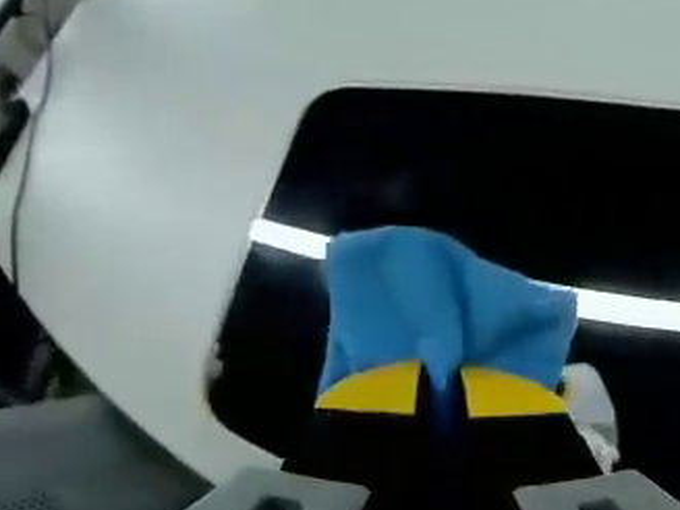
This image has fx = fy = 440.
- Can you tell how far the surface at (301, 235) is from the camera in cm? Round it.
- 18 centimeters
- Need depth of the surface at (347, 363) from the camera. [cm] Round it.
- 13 centimeters
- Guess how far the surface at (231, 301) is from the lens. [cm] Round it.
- 18 centimeters
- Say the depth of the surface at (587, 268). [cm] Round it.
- 12 centimeters
